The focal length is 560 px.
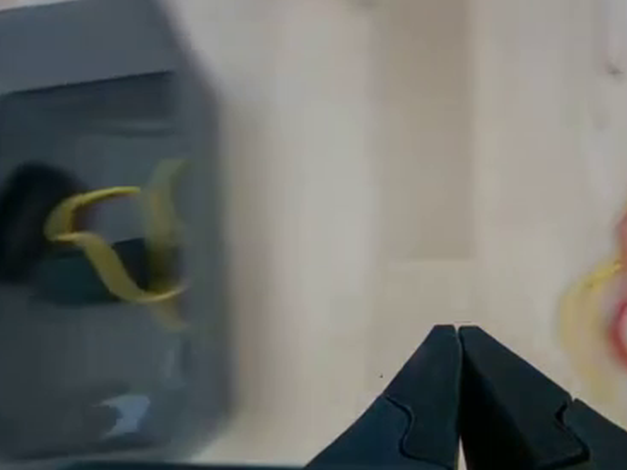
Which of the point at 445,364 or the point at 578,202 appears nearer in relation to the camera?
the point at 445,364

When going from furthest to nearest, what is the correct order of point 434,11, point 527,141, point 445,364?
point 434,11, point 527,141, point 445,364

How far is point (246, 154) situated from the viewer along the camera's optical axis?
26.4cm

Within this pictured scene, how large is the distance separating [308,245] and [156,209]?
72mm

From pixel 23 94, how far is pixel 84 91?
32mm

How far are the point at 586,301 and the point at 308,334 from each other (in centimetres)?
12.0

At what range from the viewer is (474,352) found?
87mm

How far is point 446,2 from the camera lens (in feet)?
0.850

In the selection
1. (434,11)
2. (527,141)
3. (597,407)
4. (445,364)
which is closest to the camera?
(445,364)

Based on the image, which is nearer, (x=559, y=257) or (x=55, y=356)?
(x=559, y=257)

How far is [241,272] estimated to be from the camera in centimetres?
25.3

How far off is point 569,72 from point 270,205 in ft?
0.488

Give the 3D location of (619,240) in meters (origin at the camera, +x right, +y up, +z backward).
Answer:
(0.131, -0.002, -0.222)

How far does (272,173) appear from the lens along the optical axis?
260mm

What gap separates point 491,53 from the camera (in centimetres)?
25.0

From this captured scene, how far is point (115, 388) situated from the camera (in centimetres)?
25.1

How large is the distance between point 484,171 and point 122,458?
0.655 ft

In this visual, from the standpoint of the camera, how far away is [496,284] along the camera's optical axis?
22.9 centimetres

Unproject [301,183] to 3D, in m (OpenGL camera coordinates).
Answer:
(-0.005, 0.023, -0.256)

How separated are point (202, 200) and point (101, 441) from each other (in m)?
0.113

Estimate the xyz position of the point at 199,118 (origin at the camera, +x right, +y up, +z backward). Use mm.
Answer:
(-53, 55, -272)

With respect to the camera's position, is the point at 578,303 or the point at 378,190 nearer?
the point at 578,303

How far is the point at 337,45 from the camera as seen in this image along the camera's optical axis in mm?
266
